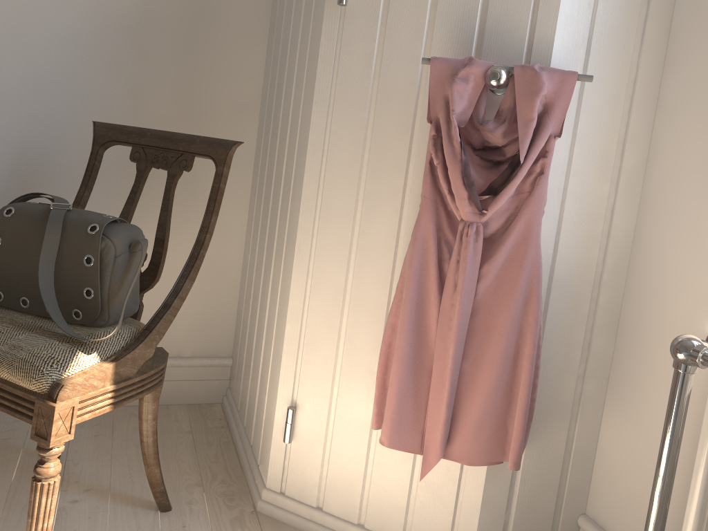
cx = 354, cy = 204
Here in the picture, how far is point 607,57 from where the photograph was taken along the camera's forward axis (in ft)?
4.05

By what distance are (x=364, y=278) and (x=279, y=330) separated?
11.4 inches

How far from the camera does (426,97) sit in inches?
51.1

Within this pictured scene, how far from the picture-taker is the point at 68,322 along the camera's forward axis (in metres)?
1.24

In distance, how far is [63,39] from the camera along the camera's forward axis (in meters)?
1.76

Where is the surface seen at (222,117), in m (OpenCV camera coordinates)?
(-0.42, -0.27, 1.94)

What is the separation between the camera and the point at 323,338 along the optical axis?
1.42 meters

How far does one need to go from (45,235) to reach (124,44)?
82 centimetres

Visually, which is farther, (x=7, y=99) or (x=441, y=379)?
(x=7, y=99)

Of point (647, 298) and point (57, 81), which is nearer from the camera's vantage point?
point (647, 298)

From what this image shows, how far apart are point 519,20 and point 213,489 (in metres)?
1.34

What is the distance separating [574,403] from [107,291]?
1018 millimetres

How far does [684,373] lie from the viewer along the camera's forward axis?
1.06 metres

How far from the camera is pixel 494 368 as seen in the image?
122 centimetres

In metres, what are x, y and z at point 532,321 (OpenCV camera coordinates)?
(0.35, 0.23, 1.21)

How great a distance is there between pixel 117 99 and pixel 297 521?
4.16ft

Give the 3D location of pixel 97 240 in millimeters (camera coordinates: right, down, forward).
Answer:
(-504, 71, 1200)

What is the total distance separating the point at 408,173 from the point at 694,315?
0.62m

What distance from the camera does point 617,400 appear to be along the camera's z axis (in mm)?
1327

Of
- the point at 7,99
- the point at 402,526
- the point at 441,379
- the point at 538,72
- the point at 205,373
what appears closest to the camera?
the point at 538,72

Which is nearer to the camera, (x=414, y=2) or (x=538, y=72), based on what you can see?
(x=538, y=72)

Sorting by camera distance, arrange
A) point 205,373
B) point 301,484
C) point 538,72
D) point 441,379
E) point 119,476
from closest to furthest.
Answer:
1. point 538,72
2. point 441,379
3. point 301,484
4. point 119,476
5. point 205,373

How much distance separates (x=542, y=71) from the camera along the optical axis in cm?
117
